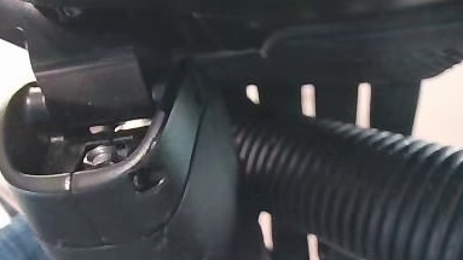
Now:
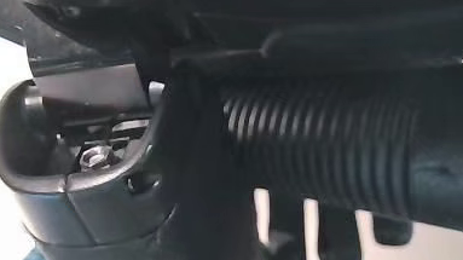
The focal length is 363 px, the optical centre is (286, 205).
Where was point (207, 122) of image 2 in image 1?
on the gripper
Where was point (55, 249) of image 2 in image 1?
on the gripper
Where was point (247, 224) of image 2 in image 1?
on the gripper
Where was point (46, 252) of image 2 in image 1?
on the gripper
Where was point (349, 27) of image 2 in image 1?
on the gripper
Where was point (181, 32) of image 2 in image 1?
on the gripper
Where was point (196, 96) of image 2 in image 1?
on the gripper
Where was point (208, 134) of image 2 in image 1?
on the gripper
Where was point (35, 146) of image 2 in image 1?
on the gripper
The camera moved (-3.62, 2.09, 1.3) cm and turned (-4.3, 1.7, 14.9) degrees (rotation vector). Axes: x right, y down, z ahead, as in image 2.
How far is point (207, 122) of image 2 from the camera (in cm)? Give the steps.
Match in image 1: it moves with the camera, so can't triangulate
Depth by eye ≈ 7.0 cm
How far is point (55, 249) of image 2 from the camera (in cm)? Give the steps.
Match in image 1: it moves with the camera, so can't triangulate
Depth by eye ≈ 6.4 cm
